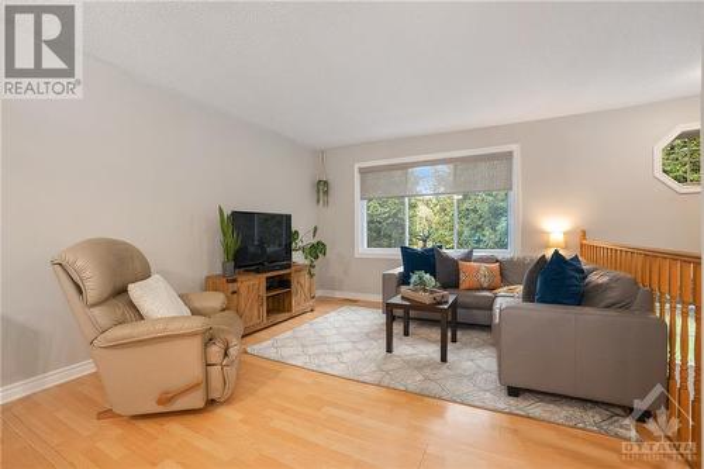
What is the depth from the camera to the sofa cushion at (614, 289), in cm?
198.2
